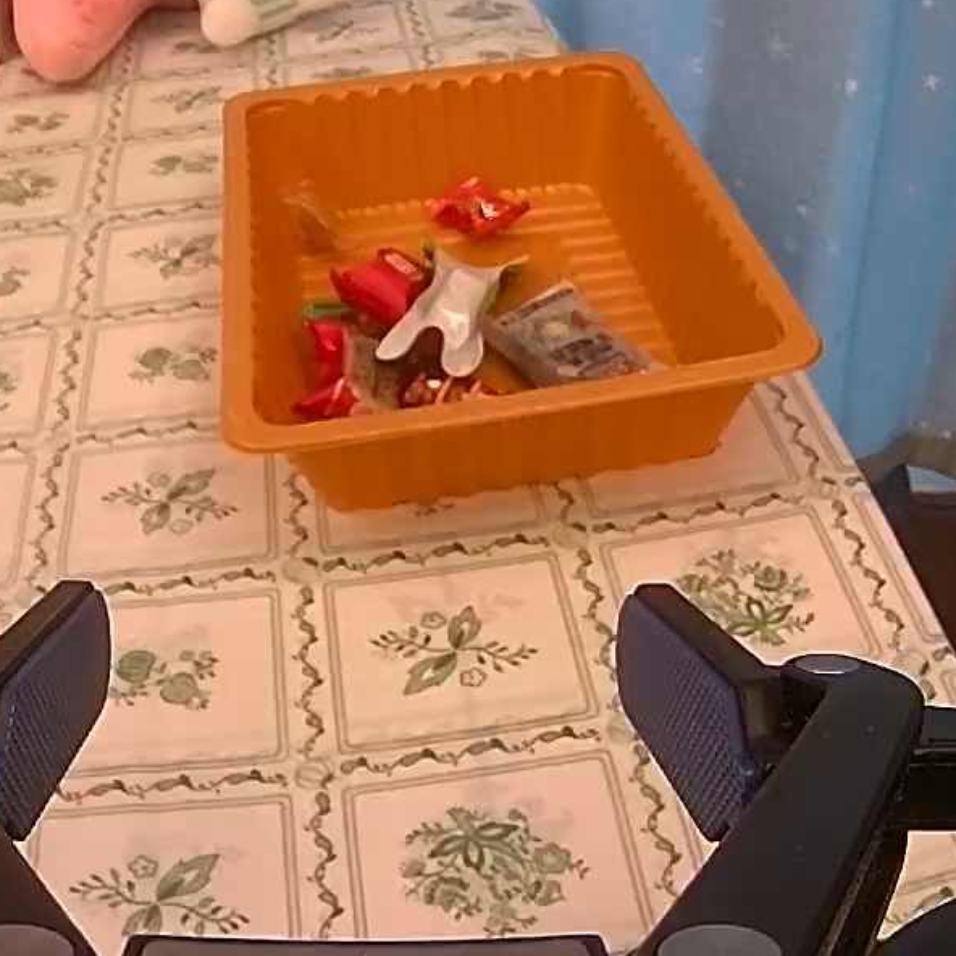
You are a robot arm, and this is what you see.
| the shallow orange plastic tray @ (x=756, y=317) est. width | 212mm |
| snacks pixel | (x=449, y=309) |
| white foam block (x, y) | not in this picture |
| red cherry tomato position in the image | red cherry tomato not found |
